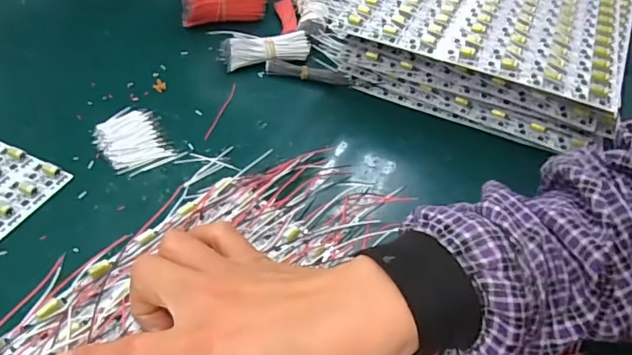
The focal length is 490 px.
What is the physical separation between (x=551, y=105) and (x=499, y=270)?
0.244 meters

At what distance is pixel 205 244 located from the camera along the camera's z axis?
0.271 metres

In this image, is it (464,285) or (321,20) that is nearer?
(464,285)

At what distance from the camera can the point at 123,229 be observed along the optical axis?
0.343 meters

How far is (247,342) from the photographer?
0.223 m

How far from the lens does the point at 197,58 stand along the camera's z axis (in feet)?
1.646

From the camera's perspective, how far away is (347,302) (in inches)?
9.27

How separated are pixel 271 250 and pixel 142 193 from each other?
11.3 cm

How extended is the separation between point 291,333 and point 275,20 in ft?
1.478

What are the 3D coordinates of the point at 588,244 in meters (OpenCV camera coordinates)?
(0.133, 0.032, 0.254)

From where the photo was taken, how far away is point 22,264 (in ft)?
1.017

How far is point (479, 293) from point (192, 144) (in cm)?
26.3

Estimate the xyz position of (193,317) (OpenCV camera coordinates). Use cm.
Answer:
(-5.8, 6.6, 23.5)

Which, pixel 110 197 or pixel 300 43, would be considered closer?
pixel 110 197

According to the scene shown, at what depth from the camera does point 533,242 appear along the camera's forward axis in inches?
10.14

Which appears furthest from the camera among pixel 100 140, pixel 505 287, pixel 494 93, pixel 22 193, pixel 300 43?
pixel 300 43

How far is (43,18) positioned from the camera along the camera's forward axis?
517 millimetres

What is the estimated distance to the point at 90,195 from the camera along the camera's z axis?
0.358 m

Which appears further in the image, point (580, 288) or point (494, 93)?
point (494, 93)

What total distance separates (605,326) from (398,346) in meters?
0.120

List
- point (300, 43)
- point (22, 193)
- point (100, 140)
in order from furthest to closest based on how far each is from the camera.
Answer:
point (300, 43)
point (100, 140)
point (22, 193)

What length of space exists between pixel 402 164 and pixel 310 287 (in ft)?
0.713

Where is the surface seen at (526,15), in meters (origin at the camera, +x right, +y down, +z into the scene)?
(0.202, -0.157, 0.482)
